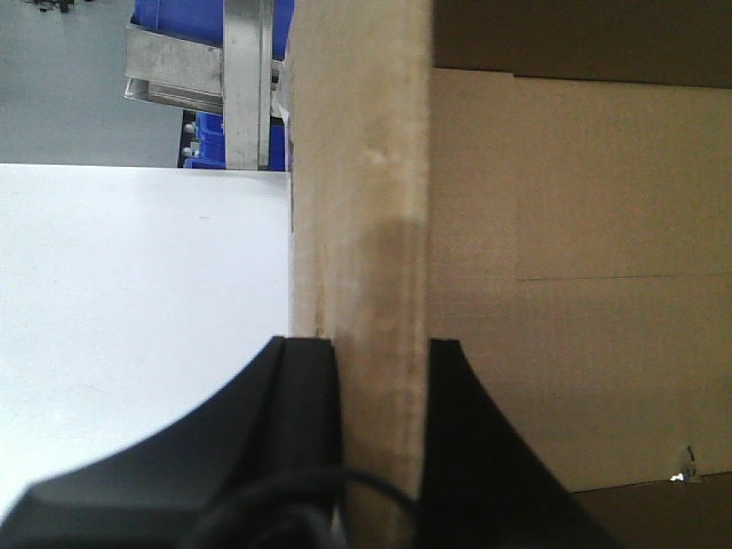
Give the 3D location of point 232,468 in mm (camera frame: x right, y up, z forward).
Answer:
(-14, -26, 67)

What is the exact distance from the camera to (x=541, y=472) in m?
0.07

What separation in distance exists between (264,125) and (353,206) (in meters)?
0.68

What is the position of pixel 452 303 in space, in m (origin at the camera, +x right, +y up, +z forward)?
(0.060, -0.034, 0.344)

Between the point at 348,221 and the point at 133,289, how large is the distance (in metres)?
0.60

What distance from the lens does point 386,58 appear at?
0.08 metres

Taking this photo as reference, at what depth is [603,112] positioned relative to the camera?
369 millimetres

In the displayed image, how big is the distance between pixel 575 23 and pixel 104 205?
65.8 centimetres

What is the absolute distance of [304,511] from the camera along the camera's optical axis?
0.07 m

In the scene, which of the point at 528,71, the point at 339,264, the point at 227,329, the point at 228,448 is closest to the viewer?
the point at 228,448

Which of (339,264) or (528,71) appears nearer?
(339,264)

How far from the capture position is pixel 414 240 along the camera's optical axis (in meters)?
0.08

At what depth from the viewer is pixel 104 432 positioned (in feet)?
1.64

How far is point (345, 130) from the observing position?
0.356 feet

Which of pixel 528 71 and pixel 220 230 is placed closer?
pixel 528 71

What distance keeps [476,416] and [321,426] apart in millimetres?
24

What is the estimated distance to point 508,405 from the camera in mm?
344

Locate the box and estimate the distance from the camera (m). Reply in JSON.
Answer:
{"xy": [572, 287], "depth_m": 0.357}
